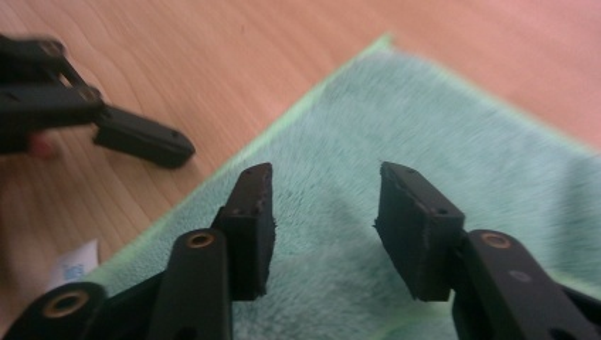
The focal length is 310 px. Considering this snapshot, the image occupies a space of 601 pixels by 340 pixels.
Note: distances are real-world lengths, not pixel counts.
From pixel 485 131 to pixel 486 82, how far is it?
3.3 cm

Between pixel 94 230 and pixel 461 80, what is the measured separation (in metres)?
0.205

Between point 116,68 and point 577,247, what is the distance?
0.850 feet

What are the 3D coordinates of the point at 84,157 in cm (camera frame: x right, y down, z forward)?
(-11.6, -0.6, 16.5)

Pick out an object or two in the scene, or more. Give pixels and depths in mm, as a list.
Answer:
- cloth [427, 142]: 155 mm

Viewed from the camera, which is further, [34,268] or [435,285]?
[34,268]

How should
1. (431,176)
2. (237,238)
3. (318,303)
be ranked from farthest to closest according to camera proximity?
(431,176)
(318,303)
(237,238)

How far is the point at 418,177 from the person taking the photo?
3.56 inches

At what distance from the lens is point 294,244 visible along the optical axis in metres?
0.136

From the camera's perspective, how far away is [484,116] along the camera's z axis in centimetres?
15.9

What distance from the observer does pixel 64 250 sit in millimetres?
143

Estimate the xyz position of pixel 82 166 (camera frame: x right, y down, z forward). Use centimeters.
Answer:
(-11.5, -0.2, 16.2)

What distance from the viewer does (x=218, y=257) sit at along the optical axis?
0.063 m

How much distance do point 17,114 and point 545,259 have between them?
0.209 metres

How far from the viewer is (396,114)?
163mm

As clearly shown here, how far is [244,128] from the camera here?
0.545 feet

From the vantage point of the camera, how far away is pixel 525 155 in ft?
0.485

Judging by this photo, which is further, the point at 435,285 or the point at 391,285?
the point at 391,285
